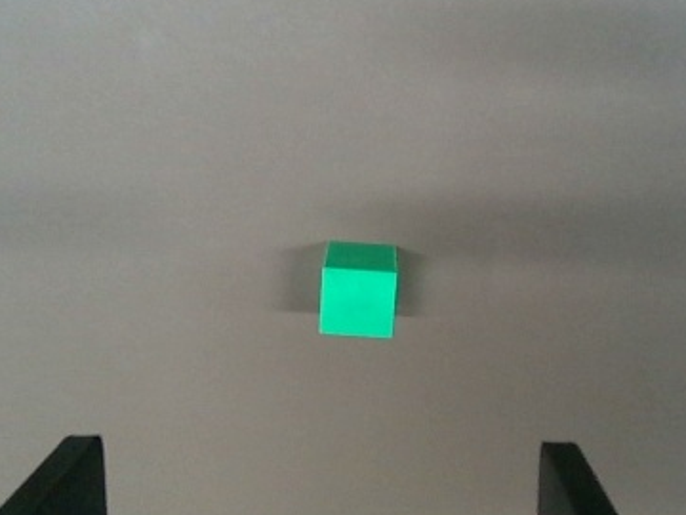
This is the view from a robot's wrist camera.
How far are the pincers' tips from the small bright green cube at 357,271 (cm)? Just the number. 16.8
